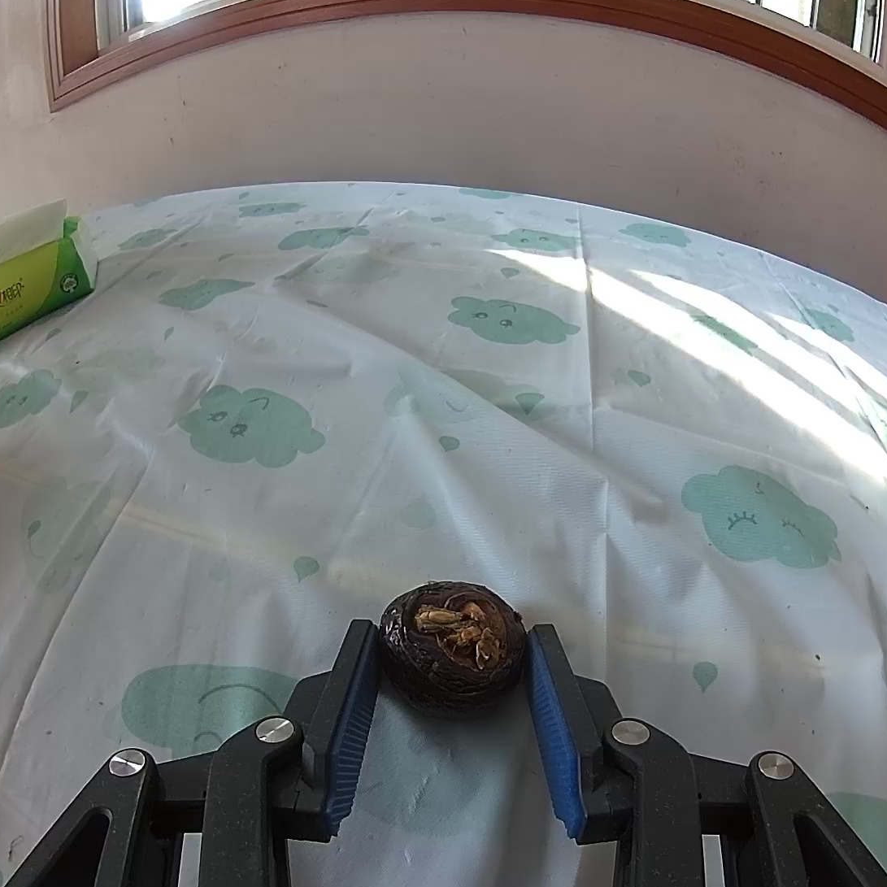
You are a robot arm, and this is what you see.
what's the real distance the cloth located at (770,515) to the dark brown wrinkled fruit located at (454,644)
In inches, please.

5.1 inches

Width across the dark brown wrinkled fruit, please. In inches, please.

1.3 inches

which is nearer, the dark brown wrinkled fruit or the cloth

The dark brown wrinkled fruit

